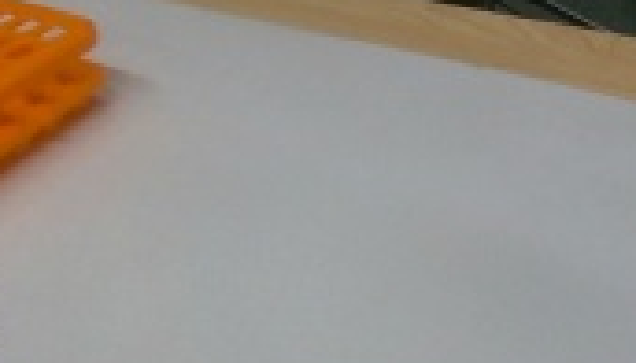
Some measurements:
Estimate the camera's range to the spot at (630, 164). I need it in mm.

It's roughly 366 mm from the lens.

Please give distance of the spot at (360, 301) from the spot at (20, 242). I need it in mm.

Straight line: 166 mm.

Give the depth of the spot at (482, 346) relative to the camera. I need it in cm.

Estimated at 29.2 cm.

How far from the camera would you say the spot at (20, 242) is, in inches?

The depth is 14.6 in.

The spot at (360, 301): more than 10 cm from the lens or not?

Yes

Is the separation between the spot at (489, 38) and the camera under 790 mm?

Yes

